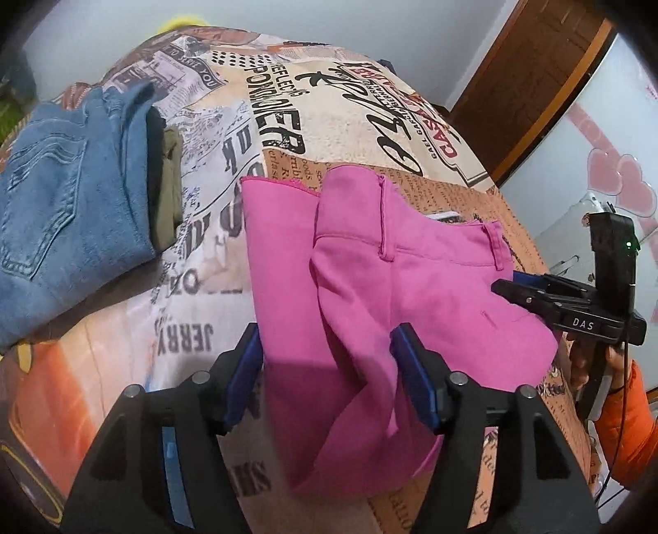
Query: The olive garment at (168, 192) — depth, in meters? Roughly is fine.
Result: 0.18m.
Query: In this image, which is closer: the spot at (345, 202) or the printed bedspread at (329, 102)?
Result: The spot at (345, 202).
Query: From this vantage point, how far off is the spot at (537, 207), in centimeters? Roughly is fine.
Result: 93cm.
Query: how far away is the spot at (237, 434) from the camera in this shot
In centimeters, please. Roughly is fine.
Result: 8cm.
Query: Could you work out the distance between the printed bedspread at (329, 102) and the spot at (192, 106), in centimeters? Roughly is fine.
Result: 21cm.
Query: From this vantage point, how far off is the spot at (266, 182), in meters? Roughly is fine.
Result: 0.13m.
